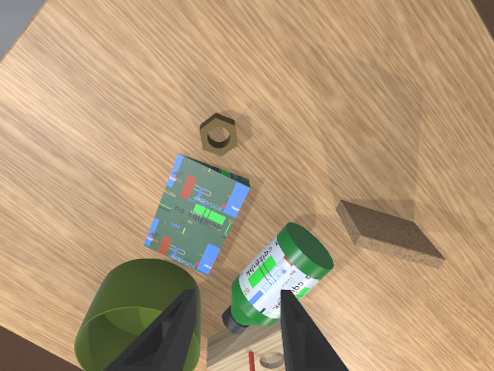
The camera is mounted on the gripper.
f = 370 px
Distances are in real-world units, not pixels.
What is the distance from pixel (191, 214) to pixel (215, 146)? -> 7.9 centimeters
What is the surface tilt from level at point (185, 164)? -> 14 deg
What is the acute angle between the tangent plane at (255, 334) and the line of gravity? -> 0 deg
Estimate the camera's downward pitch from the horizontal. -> 63 deg
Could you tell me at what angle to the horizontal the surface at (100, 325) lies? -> 86 deg
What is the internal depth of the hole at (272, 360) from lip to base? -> 0.7 centimeters
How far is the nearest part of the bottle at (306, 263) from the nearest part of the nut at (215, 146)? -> 9.7 centimeters
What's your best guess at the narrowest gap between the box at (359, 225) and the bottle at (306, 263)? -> 3.7 centimeters
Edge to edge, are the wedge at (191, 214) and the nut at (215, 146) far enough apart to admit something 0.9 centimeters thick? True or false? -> true
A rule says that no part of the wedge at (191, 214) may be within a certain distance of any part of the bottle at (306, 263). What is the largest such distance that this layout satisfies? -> 2.8 centimeters
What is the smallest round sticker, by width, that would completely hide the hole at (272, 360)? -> 3.0 centimeters
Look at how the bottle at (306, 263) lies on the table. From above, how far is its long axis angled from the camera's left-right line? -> 52 deg
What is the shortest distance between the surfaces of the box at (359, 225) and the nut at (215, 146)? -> 12.8 centimeters
